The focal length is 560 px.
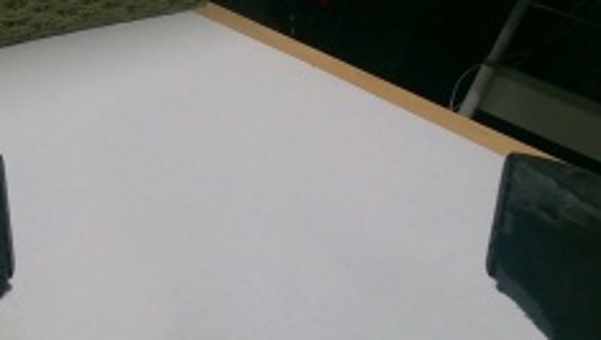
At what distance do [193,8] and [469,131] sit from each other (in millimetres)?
283

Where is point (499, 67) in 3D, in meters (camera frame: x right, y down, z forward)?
(0.570, -0.301, 1.725)

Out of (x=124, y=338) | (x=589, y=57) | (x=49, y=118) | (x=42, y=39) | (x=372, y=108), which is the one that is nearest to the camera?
(x=124, y=338)

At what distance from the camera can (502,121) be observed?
1.79 metres

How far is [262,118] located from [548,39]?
4.889ft

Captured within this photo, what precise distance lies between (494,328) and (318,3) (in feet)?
6.13

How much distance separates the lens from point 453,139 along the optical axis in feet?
1.48

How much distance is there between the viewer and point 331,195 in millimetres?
333

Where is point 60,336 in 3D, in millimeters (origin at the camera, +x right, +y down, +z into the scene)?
(-89, 62, 198)

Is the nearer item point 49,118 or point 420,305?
point 420,305

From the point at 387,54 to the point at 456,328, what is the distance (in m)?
1.70

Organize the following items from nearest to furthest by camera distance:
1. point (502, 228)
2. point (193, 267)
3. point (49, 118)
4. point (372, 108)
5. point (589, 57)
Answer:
point (502, 228) → point (193, 267) → point (49, 118) → point (372, 108) → point (589, 57)

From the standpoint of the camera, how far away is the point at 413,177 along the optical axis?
14.97 inches

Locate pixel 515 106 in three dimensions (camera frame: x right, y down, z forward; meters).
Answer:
(0.619, -0.191, 1.754)

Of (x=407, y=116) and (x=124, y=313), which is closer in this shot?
(x=124, y=313)

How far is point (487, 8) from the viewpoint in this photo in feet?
5.51

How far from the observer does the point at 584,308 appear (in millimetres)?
84

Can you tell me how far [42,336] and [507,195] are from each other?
0.17 meters

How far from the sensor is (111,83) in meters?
0.37

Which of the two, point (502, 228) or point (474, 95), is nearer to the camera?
point (502, 228)

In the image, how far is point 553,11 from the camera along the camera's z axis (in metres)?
1.60

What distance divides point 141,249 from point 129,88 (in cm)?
15.7

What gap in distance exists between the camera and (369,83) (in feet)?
1.83
